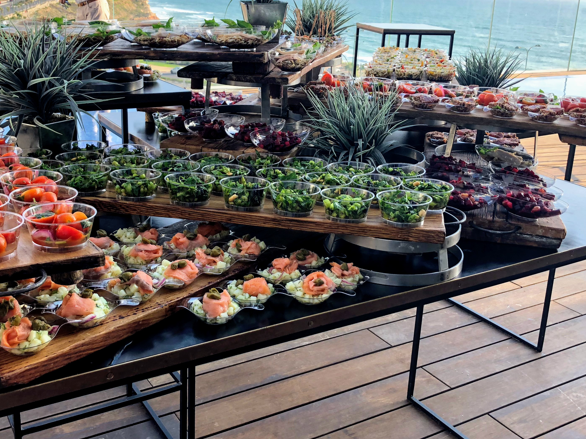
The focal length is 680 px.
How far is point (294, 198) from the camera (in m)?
1.167
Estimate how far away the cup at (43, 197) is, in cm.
98.3
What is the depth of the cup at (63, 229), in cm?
87.5
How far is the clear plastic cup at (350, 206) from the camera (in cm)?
115.3
